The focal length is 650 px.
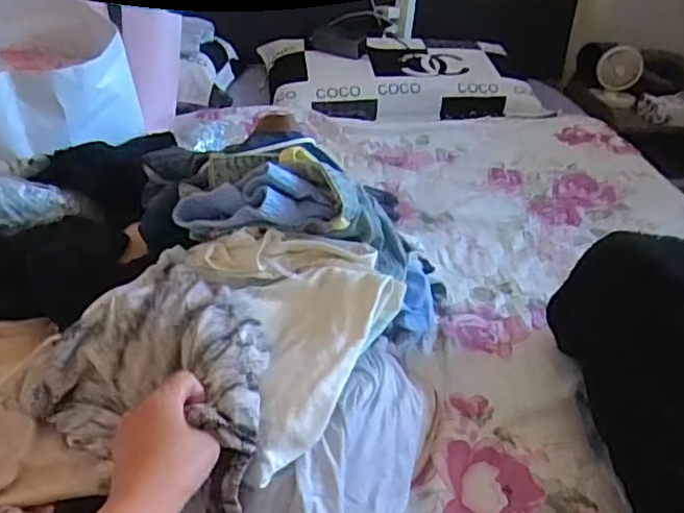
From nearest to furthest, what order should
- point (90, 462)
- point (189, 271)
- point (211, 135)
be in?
1. point (90, 462)
2. point (189, 271)
3. point (211, 135)

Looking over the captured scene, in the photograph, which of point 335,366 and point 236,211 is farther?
point 236,211

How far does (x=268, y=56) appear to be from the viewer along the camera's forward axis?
1.565 metres

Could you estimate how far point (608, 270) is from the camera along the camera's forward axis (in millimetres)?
671

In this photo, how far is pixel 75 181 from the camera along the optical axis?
34.85 inches

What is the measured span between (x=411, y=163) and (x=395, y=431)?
28.66 inches

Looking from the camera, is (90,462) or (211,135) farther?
(211,135)

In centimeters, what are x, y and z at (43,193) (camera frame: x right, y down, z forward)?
(-40.4, -8.5, 87.8)

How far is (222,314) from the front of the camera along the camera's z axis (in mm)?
584

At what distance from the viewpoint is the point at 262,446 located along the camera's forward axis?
52.5 cm

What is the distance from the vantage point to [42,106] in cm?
89.0

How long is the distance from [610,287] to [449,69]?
3.069 ft

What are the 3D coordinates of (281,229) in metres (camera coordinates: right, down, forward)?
(-0.063, -0.027, 0.666)

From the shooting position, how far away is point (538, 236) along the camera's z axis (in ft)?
3.423

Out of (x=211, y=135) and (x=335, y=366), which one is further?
(x=211, y=135)

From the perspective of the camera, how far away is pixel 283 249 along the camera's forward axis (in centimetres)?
66.6

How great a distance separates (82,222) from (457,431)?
57.2 centimetres

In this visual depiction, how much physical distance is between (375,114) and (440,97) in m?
0.156

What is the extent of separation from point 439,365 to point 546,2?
1344 mm

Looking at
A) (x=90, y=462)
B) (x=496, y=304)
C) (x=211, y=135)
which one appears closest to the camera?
(x=90, y=462)

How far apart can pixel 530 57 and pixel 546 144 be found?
577 millimetres

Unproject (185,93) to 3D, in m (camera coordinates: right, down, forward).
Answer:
(-0.321, -0.334, 1.330)

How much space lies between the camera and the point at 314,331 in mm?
605
